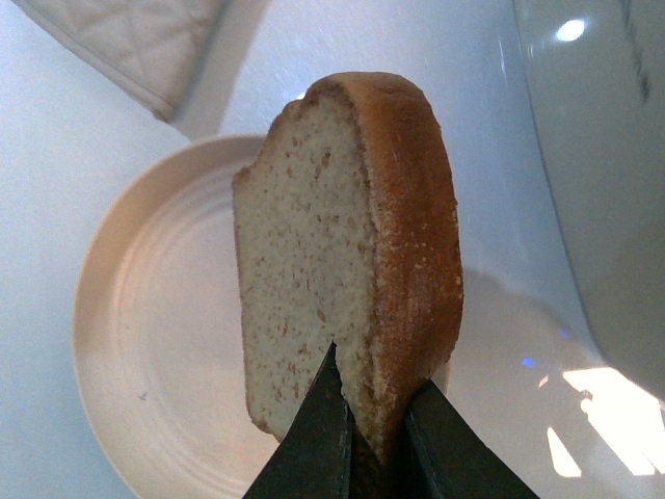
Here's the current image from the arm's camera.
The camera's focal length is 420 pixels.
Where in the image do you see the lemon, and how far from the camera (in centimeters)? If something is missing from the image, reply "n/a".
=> n/a
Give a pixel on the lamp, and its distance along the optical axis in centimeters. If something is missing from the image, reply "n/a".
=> n/a
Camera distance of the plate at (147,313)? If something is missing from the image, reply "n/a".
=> around 26.5 centimetres
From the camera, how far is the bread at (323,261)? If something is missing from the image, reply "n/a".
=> around 10.1 centimetres
